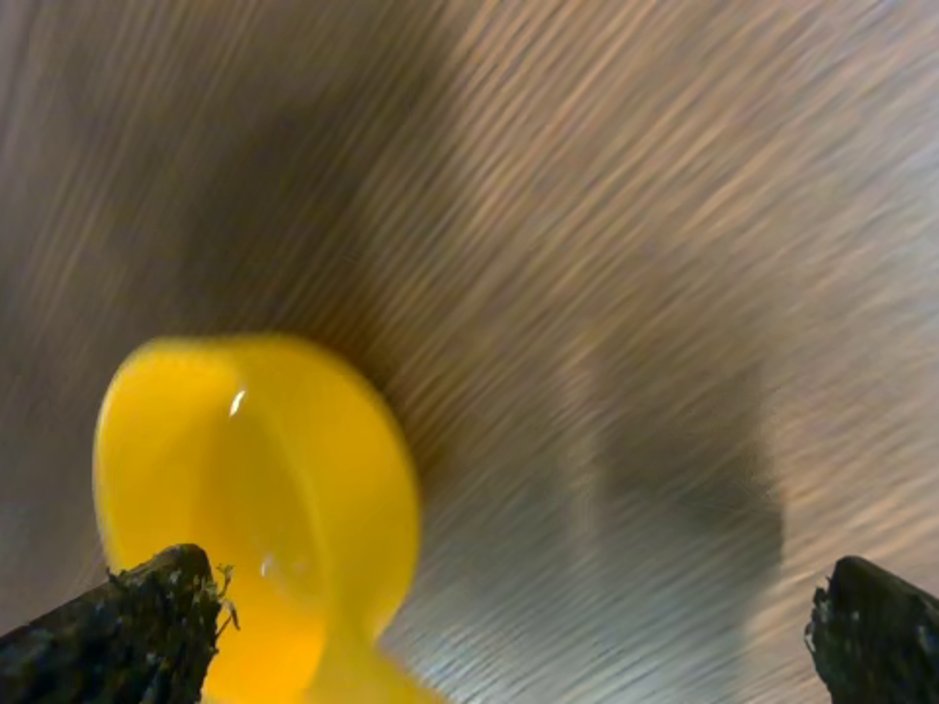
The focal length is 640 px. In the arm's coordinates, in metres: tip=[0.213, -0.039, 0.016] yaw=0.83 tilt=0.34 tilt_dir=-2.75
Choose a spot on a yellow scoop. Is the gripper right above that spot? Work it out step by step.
Yellow scoop: at (253, 466)
Going straight down, the gripper lands at: (570, 492)
Offset right in the picture ≈ -0.070 m
Offset up in the picture ≈ -0.004 m
Picture right, in the arm's axes = (cos(yaw), sin(yaw)) = (cos(0.83), sin(0.83)) = (0.675, 0.738)
Picture up, in the arm's axes = (-sin(yaw), cos(yaw)) = (-0.738, 0.675)
Move = offset right × picture right + offset up × picture up = -0.070 × (0.675, 0.738) + (-0.004) × (-0.738, 0.675) = (-0.044, -0.054) m
Goal = tip + move = (0.213, -0.039) + (-0.044, -0.054) = (0.169, -0.093) m
Length of the move = √((-0.044)² + (-0.054)²) = 0.070 m
Lined up (within 0.02 m)? 0.070 ≥ 0.02, so no
